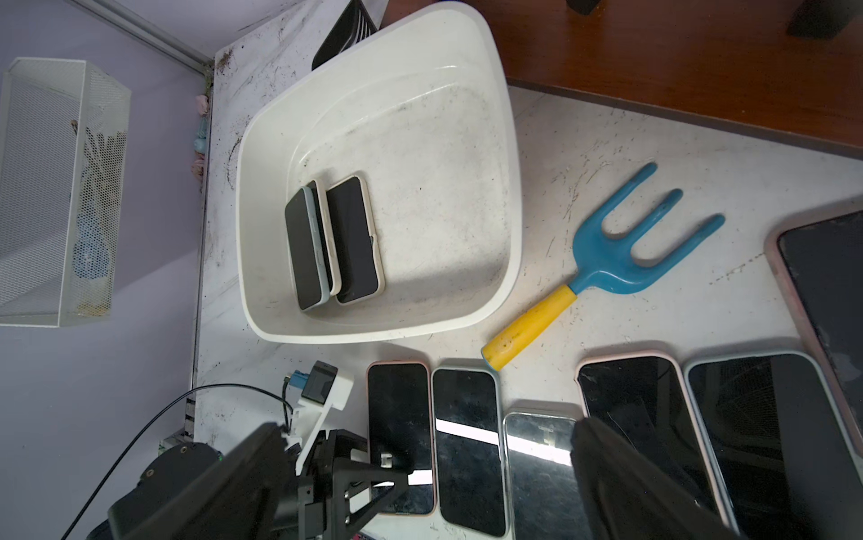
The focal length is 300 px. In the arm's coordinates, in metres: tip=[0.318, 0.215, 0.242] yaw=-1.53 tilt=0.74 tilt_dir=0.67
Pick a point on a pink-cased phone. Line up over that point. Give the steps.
Pink-cased phone: pixel (399, 402)
Spot straight below the gripper: (539, 346)
Error right in the image ≈ -0.157 m
Error up in the image ≈ -0.070 m
Image right, in the arm's axes = (cos(yaw), sin(yaw)) = (cos(-1.53), sin(-1.53)) = (0.041, -0.999)
Image up, in the arm's axes = (-sin(yaw), cos(yaw)) = (0.999, 0.041)
Move = error right × image right + error up × image up = -0.157 × (0.041, -0.999) + (-0.070) × (0.999, 0.041) = (-0.076, 0.154) m
Goal = tip + move = (0.318, 0.215) + (-0.076, 0.154) = (0.242, 0.369) m
Length of the move = √((-0.076)² + 0.154²) = 0.172 m
Lined up already (within 0.02 m)? 0.172 ≥ 0.02, so no
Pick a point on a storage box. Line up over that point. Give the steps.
Storage box: pixel (509, 154)
Spot straight below the gripper: (539, 346)
Error right in the image ≈ -0.006 m
Error up in the image ≈ 0.147 m
Image right, in the arm's axes = (cos(yaw), sin(yaw)) = (cos(-1.53), sin(-1.53)) = (0.041, -0.999)
Image up, in the arm's axes = (-sin(yaw), cos(yaw)) = (0.999, 0.041)
Move = error right × image right + error up × image up = -0.006 × (0.041, -0.999) + 0.147 × (0.999, 0.041) = (0.147, 0.012) m
Goal = tip + move = (0.318, 0.215) + (0.147, 0.012) = (0.465, 0.227) m
Length of the move = √(0.147² + 0.012²) = 0.147 m
Lined up already (within 0.02 m)? 0.147 ≥ 0.02, so no
